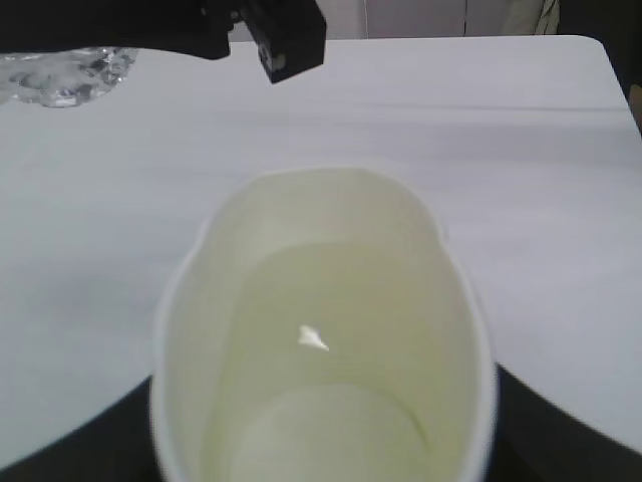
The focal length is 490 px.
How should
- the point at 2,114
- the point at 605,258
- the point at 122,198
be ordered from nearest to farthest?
1. the point at 605,258
2. the point at 122,198
3. the point at 2,114

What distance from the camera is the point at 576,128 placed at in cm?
36.3

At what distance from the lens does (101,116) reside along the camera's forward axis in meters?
0.472

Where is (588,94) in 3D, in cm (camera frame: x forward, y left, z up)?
(39.9, -21.4, 10.4)

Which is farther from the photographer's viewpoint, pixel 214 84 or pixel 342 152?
pixel 214 84

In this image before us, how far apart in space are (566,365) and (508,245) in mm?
78

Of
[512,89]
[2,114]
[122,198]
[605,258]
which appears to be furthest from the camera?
[2,114]

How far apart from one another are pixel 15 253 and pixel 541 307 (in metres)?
0.313

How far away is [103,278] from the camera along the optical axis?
29.2cm

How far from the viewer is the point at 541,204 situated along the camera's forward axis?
0.300 meters

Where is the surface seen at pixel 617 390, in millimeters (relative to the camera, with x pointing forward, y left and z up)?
(204, -121, -68)

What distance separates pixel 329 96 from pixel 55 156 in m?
0.241

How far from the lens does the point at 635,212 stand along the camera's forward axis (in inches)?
11.25

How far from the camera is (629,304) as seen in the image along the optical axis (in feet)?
0.776

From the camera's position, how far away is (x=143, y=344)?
24.9 cm

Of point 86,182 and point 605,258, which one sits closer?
point 605,258

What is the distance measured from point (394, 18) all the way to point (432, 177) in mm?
1246

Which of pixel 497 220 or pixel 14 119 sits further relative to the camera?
pixel 14 119

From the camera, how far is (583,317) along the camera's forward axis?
23.3cm

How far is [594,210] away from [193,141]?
0.300 metres

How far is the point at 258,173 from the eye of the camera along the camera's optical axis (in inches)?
14.18

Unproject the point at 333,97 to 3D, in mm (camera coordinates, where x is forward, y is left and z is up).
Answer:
(448, -11, 115)

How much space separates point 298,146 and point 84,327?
202 mm
